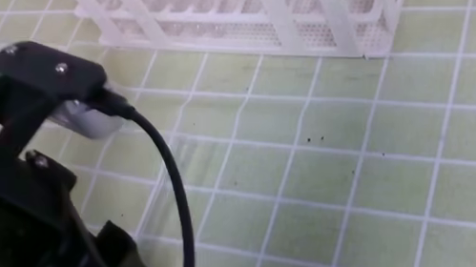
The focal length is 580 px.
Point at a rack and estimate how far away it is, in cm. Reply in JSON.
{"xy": [235, 0], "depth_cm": 39.3}
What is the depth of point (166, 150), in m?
0.419
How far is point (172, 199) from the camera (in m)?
0.399
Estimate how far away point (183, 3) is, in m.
0.411
